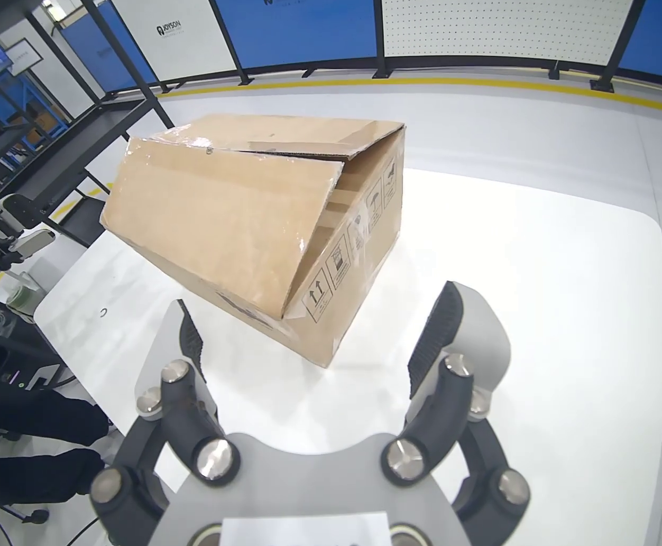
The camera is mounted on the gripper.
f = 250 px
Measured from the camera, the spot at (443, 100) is 1686 millimetres away.
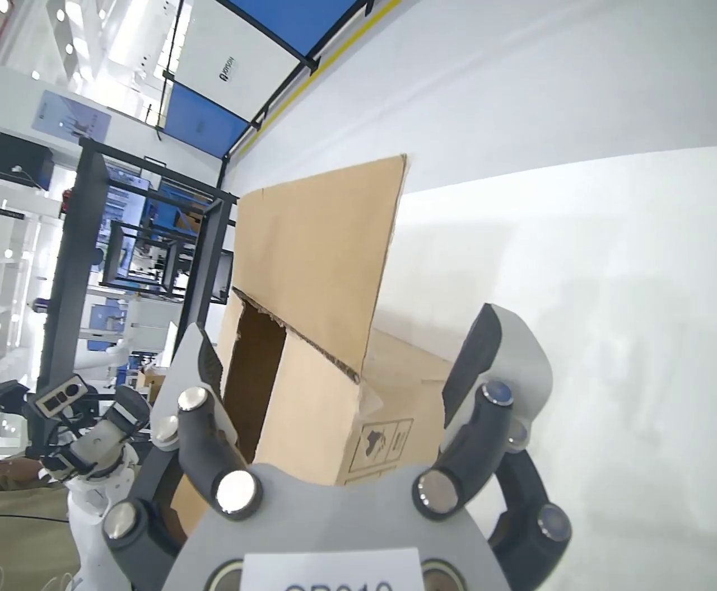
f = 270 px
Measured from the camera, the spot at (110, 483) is 399 millimetres away.
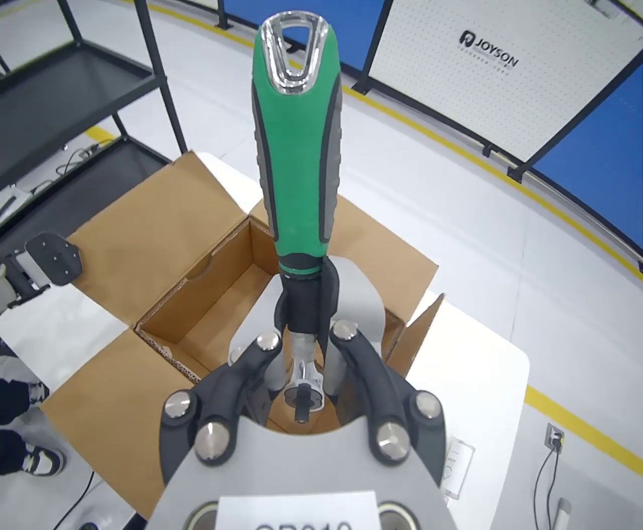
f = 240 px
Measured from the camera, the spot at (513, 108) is 1627 millimetres away.
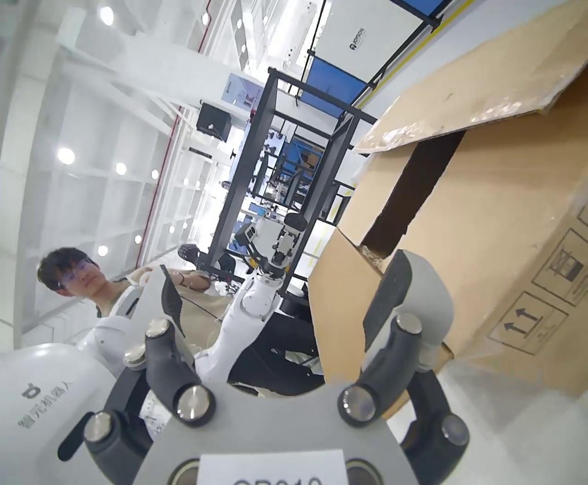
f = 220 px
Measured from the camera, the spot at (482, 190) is 152 millimetres away.
